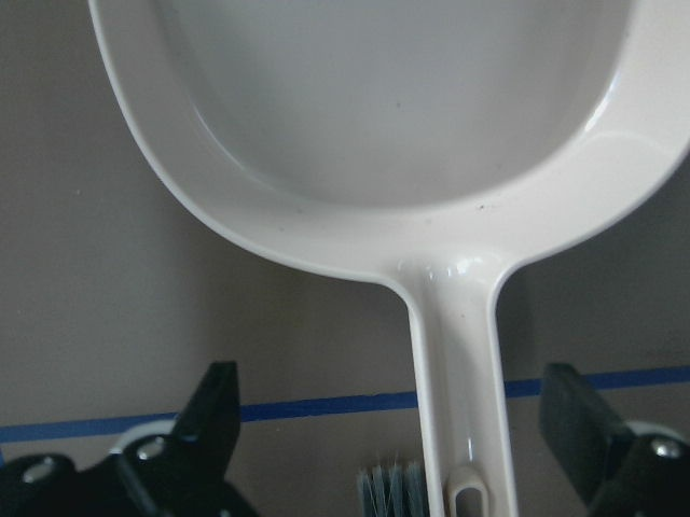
Operator: Which one is closer up, pixel column 601, row 469 or pixel column 401, row 369? Reply in plain English.
Robot: Pixel column 601, row 469 is closer to the camera.
Operator: Does pixel column 557, row 394 lie beyond 0.2 meters of the camera?
Robot: no
Operator: How far into the scene is pixel column 224, row 348, counting from the camera? Roughly is fine. Reply in plain English.
Robot: I'd estimate 0.24 meters.
Operator: Find the distance between pixel column 326, row 364 and the camera. Roughly is fine. Reply in plain English.
Robot: About 0.24 meters.
Operator: what is distance of pixel column 606, row 465 to the camera
Roughly is fine. Reply in plain English.
Robot: Around 0.11 meters.
Operator: Report the point-to-point distance between pixel column 224, row 348 and pixel column 557, row 394. Roughly is fine. Reply in plain English.
Robot: It's about 0.16 meters.
